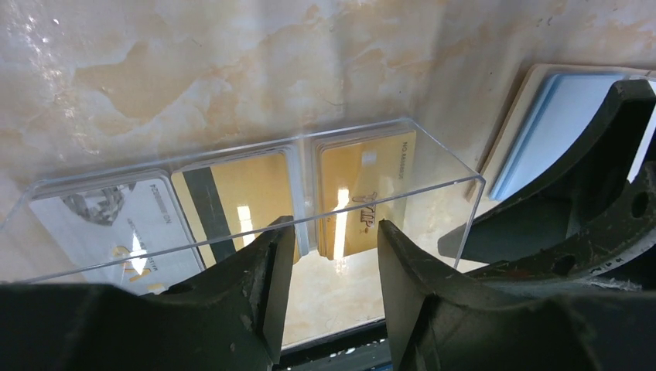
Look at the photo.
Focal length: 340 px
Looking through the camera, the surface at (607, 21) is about 19 centimetres away.
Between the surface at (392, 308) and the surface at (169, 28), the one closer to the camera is the surface at (392, 308).
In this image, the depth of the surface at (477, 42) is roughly 18 centimetres.
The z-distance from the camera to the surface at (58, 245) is 17 centimetres.
